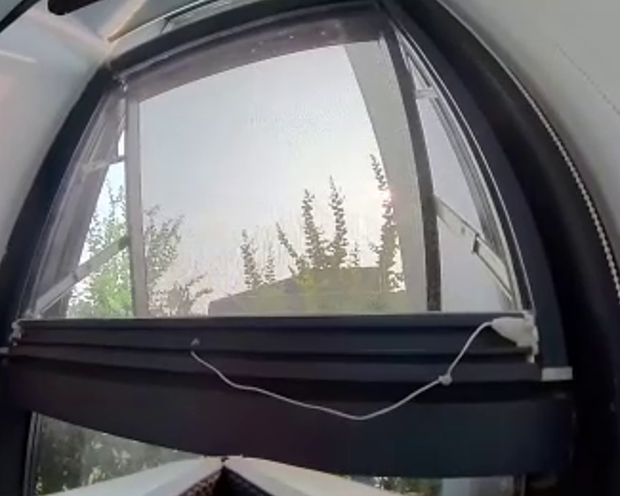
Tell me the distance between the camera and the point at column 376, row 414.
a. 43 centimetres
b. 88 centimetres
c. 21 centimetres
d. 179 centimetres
c

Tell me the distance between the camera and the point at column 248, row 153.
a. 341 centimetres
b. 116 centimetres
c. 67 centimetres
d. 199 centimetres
c

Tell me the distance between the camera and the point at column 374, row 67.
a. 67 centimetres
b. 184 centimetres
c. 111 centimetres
a

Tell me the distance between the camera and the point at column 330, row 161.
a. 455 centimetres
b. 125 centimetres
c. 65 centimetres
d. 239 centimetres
c

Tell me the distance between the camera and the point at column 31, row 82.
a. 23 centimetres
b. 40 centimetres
b

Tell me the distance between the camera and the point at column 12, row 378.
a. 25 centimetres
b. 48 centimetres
a

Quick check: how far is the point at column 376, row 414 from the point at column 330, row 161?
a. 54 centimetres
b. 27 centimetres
a

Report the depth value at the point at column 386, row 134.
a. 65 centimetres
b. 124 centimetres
a

